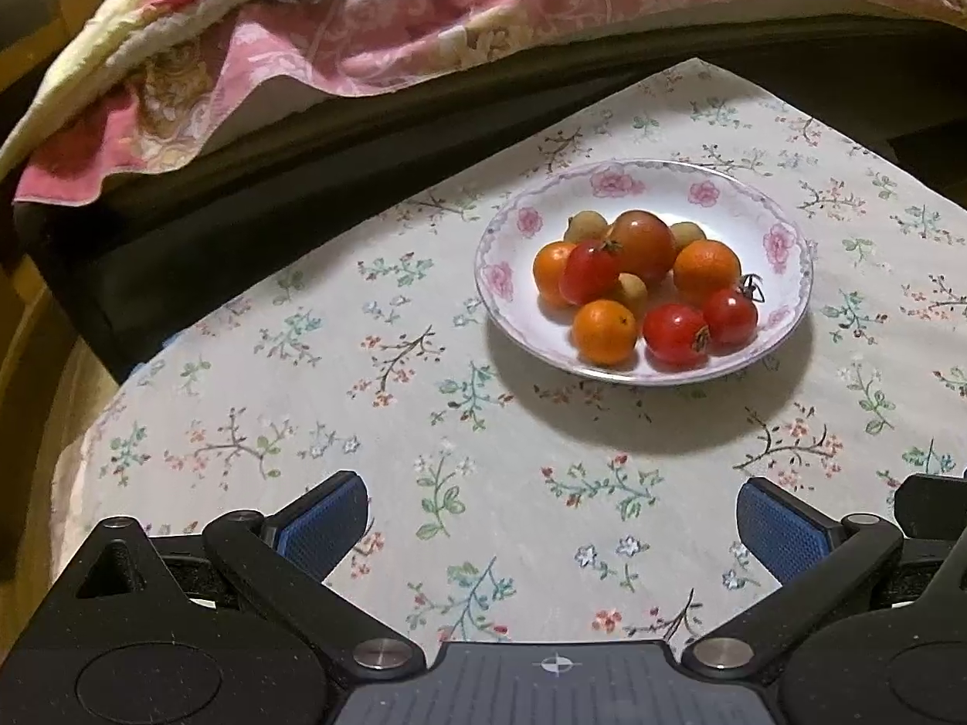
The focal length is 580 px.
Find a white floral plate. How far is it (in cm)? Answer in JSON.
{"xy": [740, 216], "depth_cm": 33.9}
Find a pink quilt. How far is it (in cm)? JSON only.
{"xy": [435, 10], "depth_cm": 35.8}
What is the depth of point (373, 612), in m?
0.219
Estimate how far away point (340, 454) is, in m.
0.273
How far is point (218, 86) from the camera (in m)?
0.304
